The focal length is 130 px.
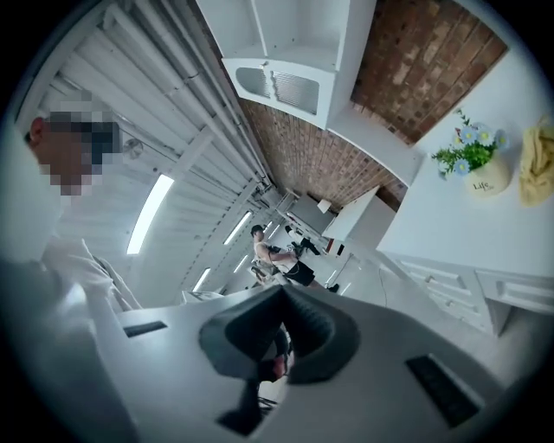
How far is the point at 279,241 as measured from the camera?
4.691 meters

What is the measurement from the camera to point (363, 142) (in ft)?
1.699

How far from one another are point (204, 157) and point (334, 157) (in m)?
1.948

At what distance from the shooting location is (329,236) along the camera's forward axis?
62.36 inches

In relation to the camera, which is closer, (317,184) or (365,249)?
(365,249)

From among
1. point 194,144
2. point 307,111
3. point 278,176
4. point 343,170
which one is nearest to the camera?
point 307,111

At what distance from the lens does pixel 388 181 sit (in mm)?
904

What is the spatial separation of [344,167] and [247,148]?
157.4cm

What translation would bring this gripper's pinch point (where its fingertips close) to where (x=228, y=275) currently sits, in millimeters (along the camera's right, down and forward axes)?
(-2079, 2112, 4546)

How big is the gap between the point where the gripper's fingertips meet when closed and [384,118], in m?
0.966

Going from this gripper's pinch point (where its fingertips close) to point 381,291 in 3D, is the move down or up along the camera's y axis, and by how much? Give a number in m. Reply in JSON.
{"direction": "down", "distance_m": 0.747}

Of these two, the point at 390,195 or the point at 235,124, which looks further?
the point at 235,124

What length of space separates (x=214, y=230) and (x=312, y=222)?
2.708 m

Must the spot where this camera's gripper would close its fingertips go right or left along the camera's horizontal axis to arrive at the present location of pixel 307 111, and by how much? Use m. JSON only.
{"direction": "right", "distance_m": 0.137}

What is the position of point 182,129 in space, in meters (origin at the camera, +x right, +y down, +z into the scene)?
(-1.283, -1.177, 1.234)

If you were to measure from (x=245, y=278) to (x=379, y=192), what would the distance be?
15.352ft

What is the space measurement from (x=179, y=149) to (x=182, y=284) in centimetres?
367.9

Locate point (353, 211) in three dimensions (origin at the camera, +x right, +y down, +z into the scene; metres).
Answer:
(0.782, -0.094, 1.307)

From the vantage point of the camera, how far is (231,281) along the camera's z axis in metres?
4.475

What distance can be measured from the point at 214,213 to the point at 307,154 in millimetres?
2640

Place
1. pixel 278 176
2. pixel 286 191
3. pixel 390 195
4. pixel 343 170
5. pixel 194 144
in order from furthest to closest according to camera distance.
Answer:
1. pixel 286 191
2. pixel 278 176
3. pixel 194 144
4. pixel 343 170
5. pixel 390 195

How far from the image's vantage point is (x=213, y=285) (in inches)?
170.00

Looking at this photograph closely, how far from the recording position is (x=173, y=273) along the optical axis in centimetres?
274.8

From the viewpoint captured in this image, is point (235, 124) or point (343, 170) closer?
point (343, 170)

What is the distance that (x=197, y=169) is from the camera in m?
1.869

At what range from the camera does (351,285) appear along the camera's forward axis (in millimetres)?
1726

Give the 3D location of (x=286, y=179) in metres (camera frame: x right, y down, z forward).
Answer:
(0.124, -0.932, 2.894)
